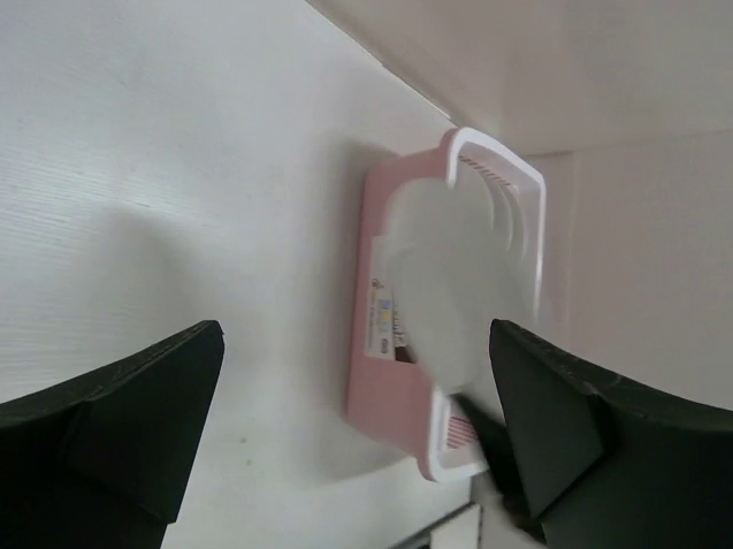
closest to cam between pixel (274,130) and pixel (369,109)? pixel (274,130)
What's the distance from my viewpoint to pixel (381,505), in cm? A rough figure will do. 65 cm
Estimate depth: pixel (695,126). Give it in cm. A rough figure will do. 74 cm
Find out if pixel (330,386) is farther than 85 cm from the camera
Return a boolean. false
Estimate the distance between the camera and pixel (127,94). Give it in cm. A rough figure will do. 37 cm
What is the Euclidean distance between pixel (369,109) and pixel (127,94), in cm? A rough figure will do. 32 cm
Say the depth of pixel (199,53). Give it in cm. A rough figure will do. 42 cm
